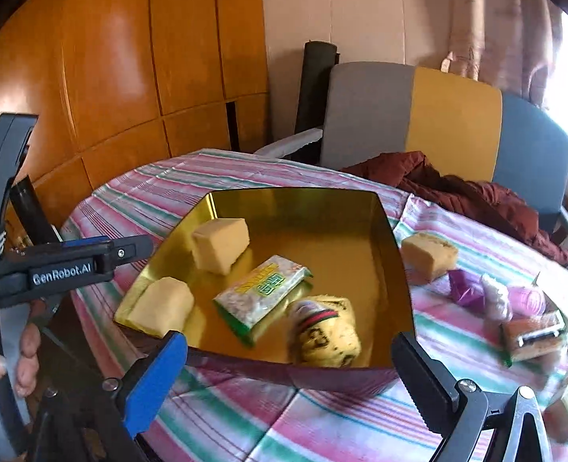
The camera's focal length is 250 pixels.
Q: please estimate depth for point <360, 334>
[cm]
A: 22.1 centimeters
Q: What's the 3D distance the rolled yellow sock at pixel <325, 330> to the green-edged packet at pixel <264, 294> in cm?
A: 9.1 centimeters
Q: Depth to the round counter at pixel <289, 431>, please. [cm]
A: 14.5 centimeters
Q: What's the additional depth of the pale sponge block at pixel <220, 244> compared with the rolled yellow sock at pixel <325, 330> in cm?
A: 12.5 centimeters
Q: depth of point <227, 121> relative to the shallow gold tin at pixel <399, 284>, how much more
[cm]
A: 97.7 centimeters
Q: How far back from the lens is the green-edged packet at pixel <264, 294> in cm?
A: 23.8 centimeters
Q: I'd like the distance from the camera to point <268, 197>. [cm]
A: 39.6 centimeters
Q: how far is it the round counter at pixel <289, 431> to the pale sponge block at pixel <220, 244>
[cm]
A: 21.6 centimeters
